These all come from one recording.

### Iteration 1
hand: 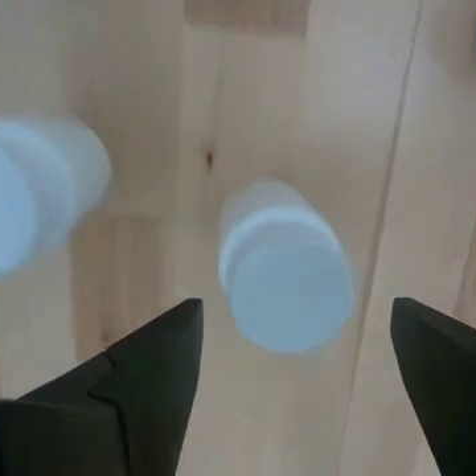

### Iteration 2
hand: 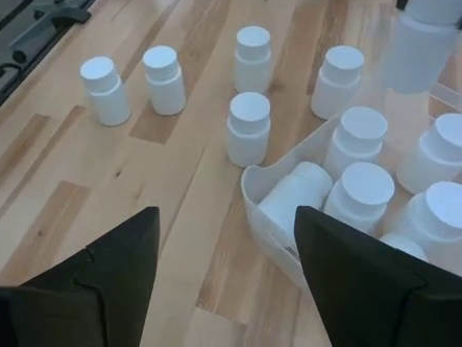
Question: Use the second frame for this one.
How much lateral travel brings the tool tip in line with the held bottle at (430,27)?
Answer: My estimate is 137 millimeters to the right.

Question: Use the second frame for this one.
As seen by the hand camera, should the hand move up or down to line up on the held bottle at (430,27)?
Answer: Camera frame says up.

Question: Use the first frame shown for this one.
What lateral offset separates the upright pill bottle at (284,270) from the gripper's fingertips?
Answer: Looks like 4 millimeters to the left.

